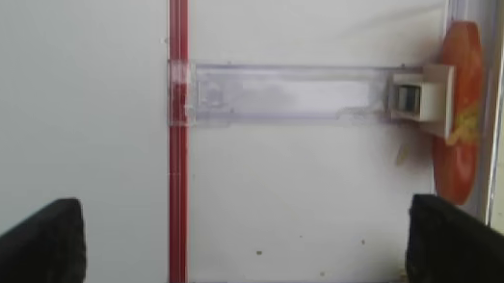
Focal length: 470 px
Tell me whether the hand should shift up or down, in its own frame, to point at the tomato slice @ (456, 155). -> down
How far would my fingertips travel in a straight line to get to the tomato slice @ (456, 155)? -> 157 mm
